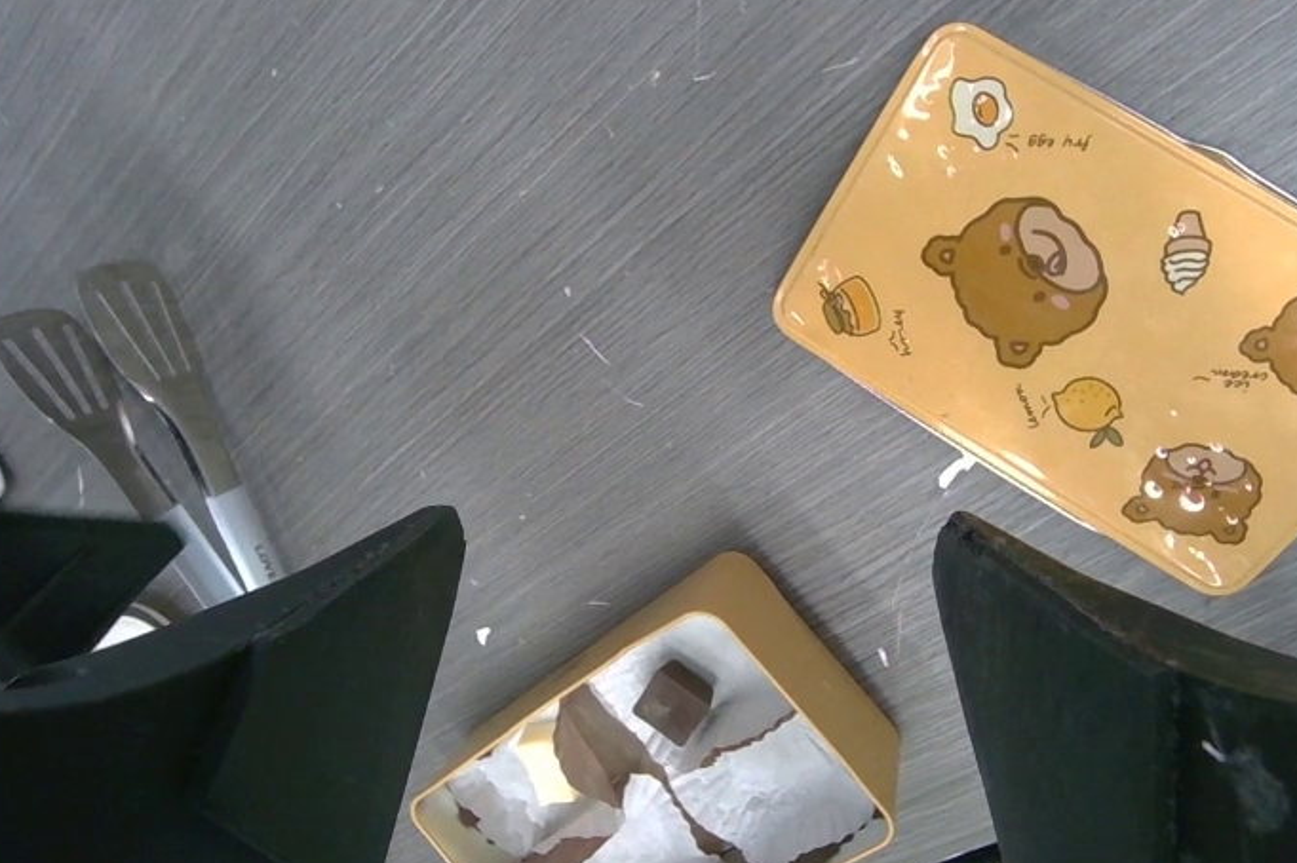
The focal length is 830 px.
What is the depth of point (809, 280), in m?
0.287
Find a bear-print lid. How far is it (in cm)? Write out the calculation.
Pixel: (1128, 305)
Endpoints: (1028, 491), (1227, 156)
Size in pixels = sqrt((1227 - 1028)^2 + (491 - 156)^2) = 390 px
Actual size: about 12.3 cm
Depth = focal length * actual size / size in pixels = 830 * 12.3 / 390 = 26.2 cm
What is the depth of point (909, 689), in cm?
33.6
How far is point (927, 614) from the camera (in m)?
0.325
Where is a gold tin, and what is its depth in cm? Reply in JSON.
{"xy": [854, 713], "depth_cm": 32.2}
